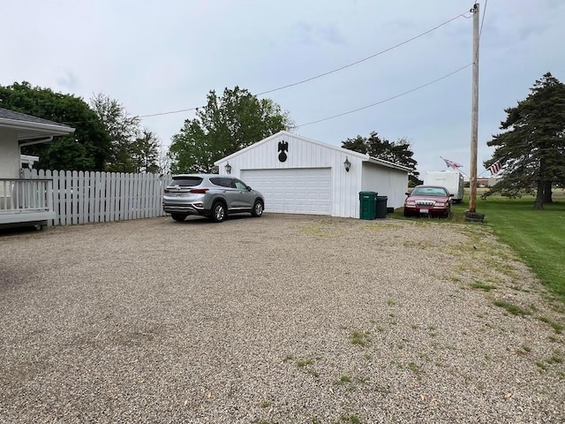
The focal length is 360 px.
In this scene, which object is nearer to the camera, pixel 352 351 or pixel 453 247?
pixel 352 351

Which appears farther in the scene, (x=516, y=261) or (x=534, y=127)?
(x=534, y=127)

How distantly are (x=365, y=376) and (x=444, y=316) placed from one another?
1655 mm

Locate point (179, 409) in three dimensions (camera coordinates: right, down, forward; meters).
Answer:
(-0.63, 1.21, 2.23)

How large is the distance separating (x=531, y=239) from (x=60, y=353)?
34.6 feet

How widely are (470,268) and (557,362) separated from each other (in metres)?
3.44

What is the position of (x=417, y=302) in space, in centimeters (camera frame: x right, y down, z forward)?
(159, 107, 429)

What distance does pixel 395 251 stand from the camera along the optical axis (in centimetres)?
751

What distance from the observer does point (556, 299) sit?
177 inches

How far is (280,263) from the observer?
6.21 m

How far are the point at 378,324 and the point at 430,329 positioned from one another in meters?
0.49

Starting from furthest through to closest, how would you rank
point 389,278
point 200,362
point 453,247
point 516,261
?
point 453,247 → point 516,261 → point 389,278 → point 200,362

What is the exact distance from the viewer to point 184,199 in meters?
11.8

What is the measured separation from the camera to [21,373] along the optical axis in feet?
8.57

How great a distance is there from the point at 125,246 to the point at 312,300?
5.10 metres

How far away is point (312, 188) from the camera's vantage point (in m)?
15.9

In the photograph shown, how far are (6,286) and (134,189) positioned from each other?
367 inches

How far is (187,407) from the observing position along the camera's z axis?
225cm

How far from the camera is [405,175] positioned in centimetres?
2439

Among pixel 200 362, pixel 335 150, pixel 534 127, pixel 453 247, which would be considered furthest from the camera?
pixel 534 127

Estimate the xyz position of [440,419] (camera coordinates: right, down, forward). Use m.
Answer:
(0.95, 1.24, 2.18)

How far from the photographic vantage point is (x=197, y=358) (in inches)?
113

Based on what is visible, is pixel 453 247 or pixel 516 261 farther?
pixel 453 247
